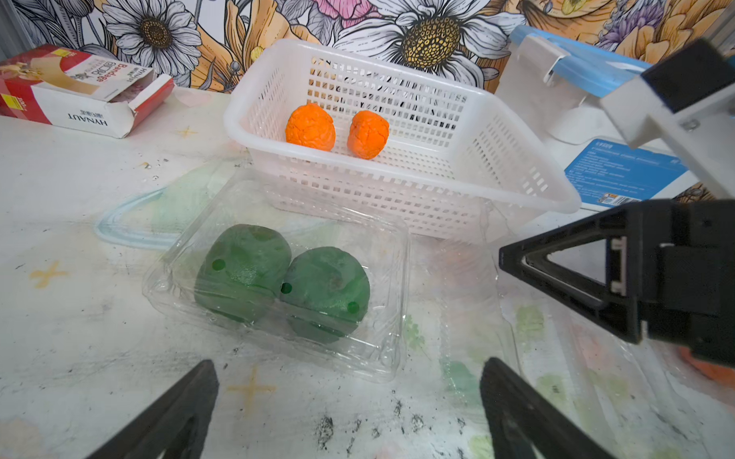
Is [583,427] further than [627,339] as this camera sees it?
Yes

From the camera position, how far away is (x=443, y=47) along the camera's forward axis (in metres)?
0.490

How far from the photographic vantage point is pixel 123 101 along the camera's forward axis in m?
0.298

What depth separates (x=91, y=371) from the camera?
172mm

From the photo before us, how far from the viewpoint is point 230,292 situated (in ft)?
0.577

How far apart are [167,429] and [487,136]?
1.491 feet

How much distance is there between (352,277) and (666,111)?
0.674 feet

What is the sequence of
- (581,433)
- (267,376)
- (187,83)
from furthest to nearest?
1. (187,83)
2. (267,376)
3. (581,433)

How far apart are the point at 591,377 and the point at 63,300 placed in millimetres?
455

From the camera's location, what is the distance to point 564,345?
28.6 centimetres

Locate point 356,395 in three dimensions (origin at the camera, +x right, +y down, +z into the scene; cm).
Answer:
(-0.9, 11.7, 20.6)

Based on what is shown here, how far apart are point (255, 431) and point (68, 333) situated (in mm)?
148

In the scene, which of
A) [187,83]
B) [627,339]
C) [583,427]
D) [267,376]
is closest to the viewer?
[627,339]

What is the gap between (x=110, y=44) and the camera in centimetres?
39.9

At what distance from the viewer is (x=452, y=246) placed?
333 mm

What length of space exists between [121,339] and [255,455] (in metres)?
0.123

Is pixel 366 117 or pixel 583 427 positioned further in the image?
pixel 366 117

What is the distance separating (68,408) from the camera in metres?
0.158

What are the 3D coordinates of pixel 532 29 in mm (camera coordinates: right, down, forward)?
(269, -307, 452)

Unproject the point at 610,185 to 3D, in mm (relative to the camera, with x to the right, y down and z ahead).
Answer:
(375, -65, 440)

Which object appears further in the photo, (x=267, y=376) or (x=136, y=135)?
(x=136, y=135)

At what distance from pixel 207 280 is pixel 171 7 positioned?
0.440m

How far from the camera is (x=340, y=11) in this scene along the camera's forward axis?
42.4cm
